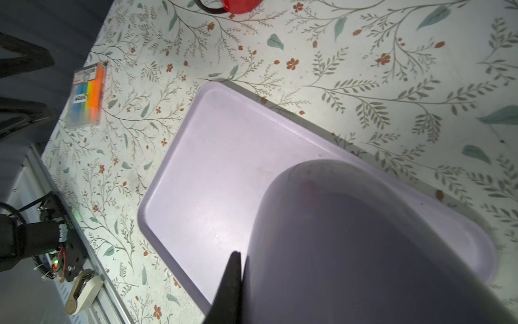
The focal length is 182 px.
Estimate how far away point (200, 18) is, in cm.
33.2
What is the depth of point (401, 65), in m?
0.206
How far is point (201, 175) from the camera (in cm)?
28.8
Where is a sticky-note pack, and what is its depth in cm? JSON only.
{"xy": [87, 95], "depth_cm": 41.6}
